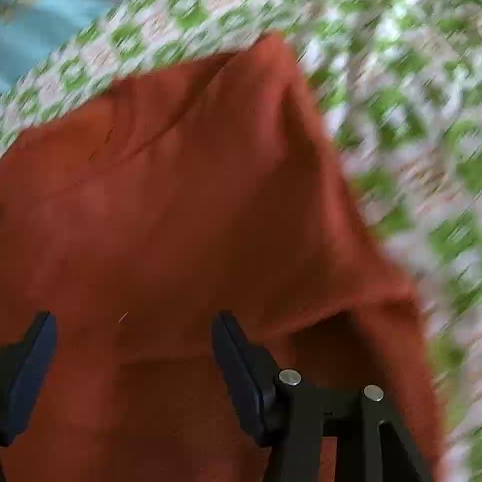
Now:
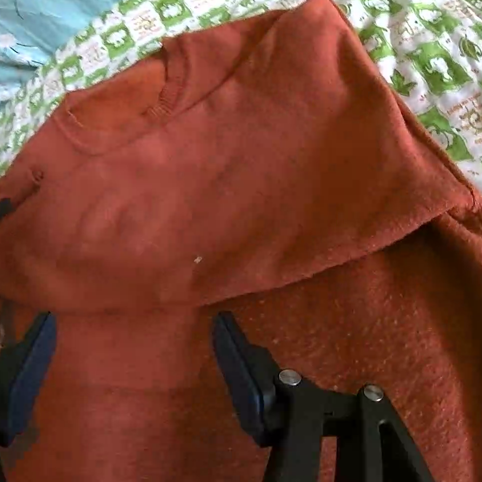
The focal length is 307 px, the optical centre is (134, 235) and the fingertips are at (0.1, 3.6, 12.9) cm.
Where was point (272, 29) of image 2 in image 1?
[218, 75]
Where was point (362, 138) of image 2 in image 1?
[291, 204]
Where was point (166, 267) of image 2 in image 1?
[100, 319]
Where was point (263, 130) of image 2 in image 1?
[199, 186]
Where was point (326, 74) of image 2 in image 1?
[265, 129]
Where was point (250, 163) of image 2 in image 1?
[181, 222]
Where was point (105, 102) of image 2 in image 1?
[56, 142]
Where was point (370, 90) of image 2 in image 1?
[308, 150]
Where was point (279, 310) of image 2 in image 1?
[185, 381]
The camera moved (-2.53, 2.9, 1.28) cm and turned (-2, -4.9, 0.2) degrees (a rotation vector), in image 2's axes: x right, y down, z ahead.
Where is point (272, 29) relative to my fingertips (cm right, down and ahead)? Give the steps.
Match in image 1: (218, 75)
Lens distortion: too large to triangulate
Estimated depth ≈ 17.7 cm
Right of the camera ≈ 10.5 cm
Down from the camera ≈ -15.6 cm
From the fingertips = (right, down, depth) - fingertips = (10.5, -15.6, 17.7) - (0.1, 3.6, 12.9) = (10.4, -19.2, 4.8) cm
Between the fingers? no
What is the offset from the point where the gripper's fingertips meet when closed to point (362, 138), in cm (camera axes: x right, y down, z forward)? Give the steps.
Match in image 1: (291, 204)
Lens distortion: too large to triangulate
Estimated depth ≈ 11.6 cm
Right of the camera ≈ 11.4 cm
Down from the camera ≈ -4.8 cm
From the fingertips = (right, down, depth) - fingertips = (11.4, -4.8, 11.6) - (0.1, 3.6, 12.9) = (11.3, -8.4, -1.3) cm
Between the fingers? no
